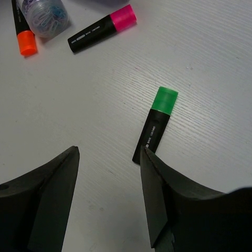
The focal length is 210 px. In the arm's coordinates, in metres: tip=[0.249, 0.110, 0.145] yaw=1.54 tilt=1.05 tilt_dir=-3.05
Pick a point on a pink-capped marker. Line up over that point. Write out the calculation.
Pink-capped marker: at (103, 29)
Where the gripper would land: (133, 155)
Error right in the picture ≈ -0.039 m
Error up in the picture ≈ 0.178 m
Picture right, in the arm's axes = (cos(yaw), sin(yaw)) = (cos(1.54), sin(1.54)) = (0.031, 1.000)
Picture up, in the arm's axes = (-sin(yaw), cos(yaw)) = (-1.000, 0.031)
Move = error right × picture right + error up × picture up = -0.039 × (0.031, 1.000) + 0.178 × (-1.000, 0.031) = (-0.179, -0.033) m
Goal = tip + move = (0.249, 0.110) + (-0.179, -0.033) = (0.070, 0.077) m
Length of the move = √((-0.179)² + (-0.033)²) = 0.182 m
Already lined up (within 0.02 m)? 0.182 ≥ 0.02, so no
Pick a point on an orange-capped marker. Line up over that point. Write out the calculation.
Orange-capped marker: at (21, 27)
Where the gripper would land: (133, 155)
Error right in the picture ≈ -0.174 m
Error up in the picture ≈ 0.202 m
Picture right, in the arm's axes = (cos(yaw), sin(yaw)) = (cos(1.54), sin(1.54)) = (0.031, 1.000)
Picture up, in the arm's axes = (-sin(yaw), cos(yaw)) = (-1.000, 0.031)
Move = error right × picture right + error up × picture up = -0.174 × (0.031, 1.000) + 0.202 × (-1.000, 0.031) = (-0.207, -0.168) m
Goal = tip + move = (0.249, 0.110) + (-0.207, -0.168) = (0.042, -0.058) m
Length of the move = √((-0.207)² + (-0.168)²) = 0.267 m
Already lined up (within 0.02 m)? 0.267 ≥ 0.02, so no
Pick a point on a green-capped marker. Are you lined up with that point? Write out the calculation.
Green-capped marker: at (155, 125)
Where the gripper would land: (133, 155)
Error right in the picture ≈ 0.031 m
Error up in the picture ≈ 0.037 m
Picture right, in the arm's axes = (cos(yaw), sin(yaw)) = (cos(1.54), sin(1.54)) = (0.031, 1.000)
Picture up, in the arm's axes = (-sin(yaw), cos(yaw)) = (-1.000, 0.031)
Move = error right × picture right + error up × picture up = 0.031 × (0.031, 1.000) + 0.037 × (-1.000, 0.031) = (-0.036, 0.032) m
Goal = tip + move = (0.249, 0.110) + (-0.036, 0.032) = (0.213, 0.142) m
Length of the move = √((-0.036)² + 0.032²) = 0.048 m
Lined up (within 0.02 m)? 0.048 ≥ 0.02, so no
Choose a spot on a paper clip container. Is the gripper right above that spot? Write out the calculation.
Paper clip container: at (44, 16)
Where the gripper would land: (133, 155)
Error right in the picture ≈ -0.115 m
Error up in the picture ≈ 0.191 m
Picture right, in the arm's axes = (cos(yaw), sin(yaw)) = (cos(1.54), sin(1.54)) = (0.031, 1.000)
Picture up, in the arm's axes = (-sin(yaw), cos(yaw)) = (-1.000, 0.031)
Move = error right × picture right + error up × picture up = -0.115 × (0.031, 1.000) + 0.191 × (-1.000, 0.031) = (-0.195, -0.109) m
Goal = tip + move = (0.249, 0.110) + (-0.195, -0.109) = (0.054, 0.001) m
Length of the move = √((-0.195)² + (-0.109)²) = 0.223 m
Lined up (within 0.02 m)? 0.223 ≥ 0.02, so no
